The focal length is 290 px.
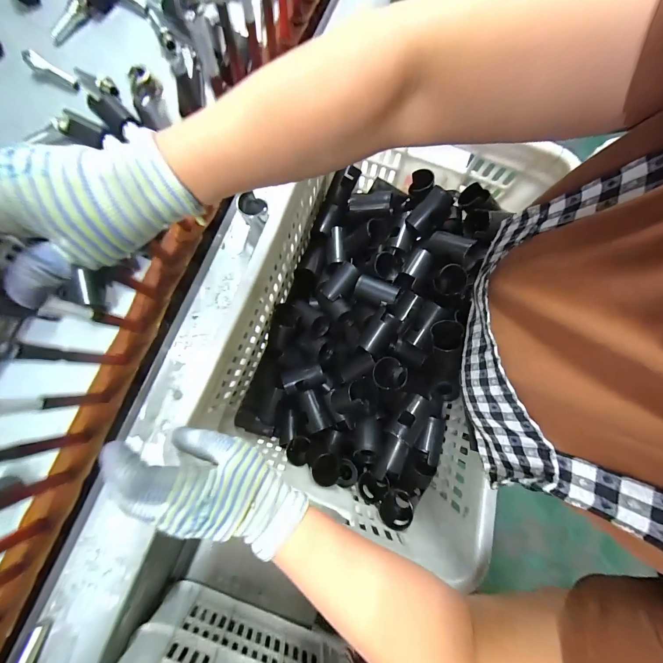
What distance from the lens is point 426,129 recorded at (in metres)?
0.228

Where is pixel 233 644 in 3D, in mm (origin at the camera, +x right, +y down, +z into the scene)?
(-151, 485, 451)

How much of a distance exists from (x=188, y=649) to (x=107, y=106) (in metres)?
0.790

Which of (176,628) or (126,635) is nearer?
(126,635)

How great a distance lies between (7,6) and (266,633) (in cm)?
106.6

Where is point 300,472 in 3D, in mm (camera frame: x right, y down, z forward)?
(-45, 204, 421)

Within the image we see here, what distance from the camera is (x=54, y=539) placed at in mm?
359

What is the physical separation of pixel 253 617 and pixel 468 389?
1.873ft

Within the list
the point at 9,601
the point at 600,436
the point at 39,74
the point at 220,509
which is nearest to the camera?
the point at 600,436

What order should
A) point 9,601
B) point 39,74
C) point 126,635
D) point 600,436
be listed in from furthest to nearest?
point 39,74 > point 126,635 > point 9,601 > point 600,436

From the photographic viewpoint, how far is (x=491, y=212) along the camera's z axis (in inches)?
16.97

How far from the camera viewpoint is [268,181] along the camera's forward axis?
236 millimetres

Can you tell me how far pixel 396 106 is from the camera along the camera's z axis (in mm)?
214

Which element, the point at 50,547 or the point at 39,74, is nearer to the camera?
the point at 50,547

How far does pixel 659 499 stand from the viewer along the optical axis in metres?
0.146

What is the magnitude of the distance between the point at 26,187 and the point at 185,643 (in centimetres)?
59.2

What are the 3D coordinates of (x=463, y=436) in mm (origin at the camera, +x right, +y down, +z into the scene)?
(169, 135, 373)

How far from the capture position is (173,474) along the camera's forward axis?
22.3cm

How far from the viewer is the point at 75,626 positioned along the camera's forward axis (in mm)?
354

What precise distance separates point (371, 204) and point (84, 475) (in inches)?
21.59

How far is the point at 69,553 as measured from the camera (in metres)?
0.369

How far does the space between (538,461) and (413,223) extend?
1.178ft

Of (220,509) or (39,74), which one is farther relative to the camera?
(39,74)
